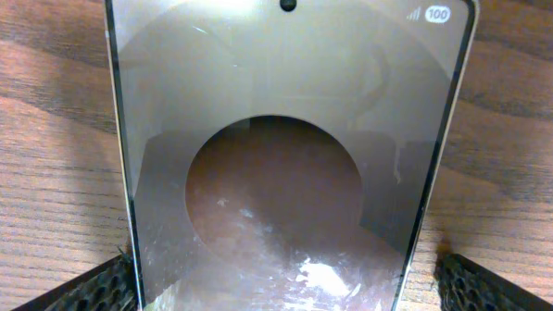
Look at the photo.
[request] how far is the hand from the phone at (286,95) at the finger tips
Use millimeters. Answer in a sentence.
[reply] The distance from the fingertips to the phone is 56 millimeters.
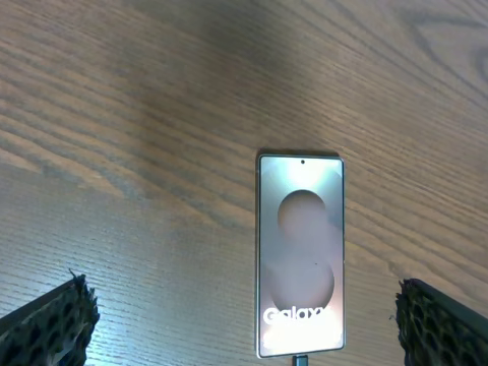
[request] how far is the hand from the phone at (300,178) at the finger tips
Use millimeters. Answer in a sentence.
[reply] The distance from the fingertips to the phone is 189 millimeters.
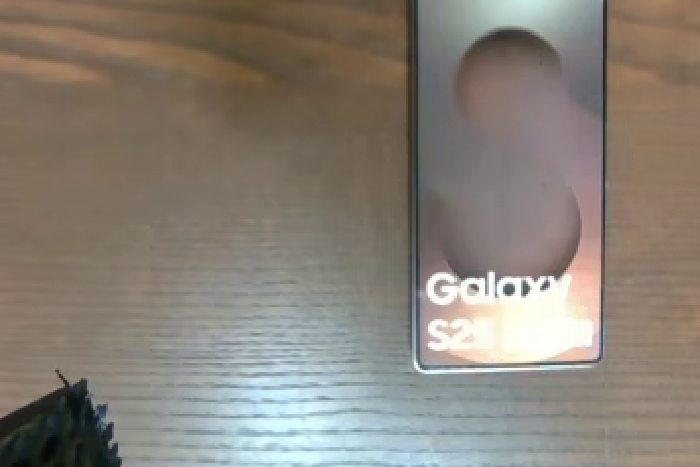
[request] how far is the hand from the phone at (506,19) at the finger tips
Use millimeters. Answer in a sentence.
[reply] The distance from the fingertips to the phone is 195 millimeters.
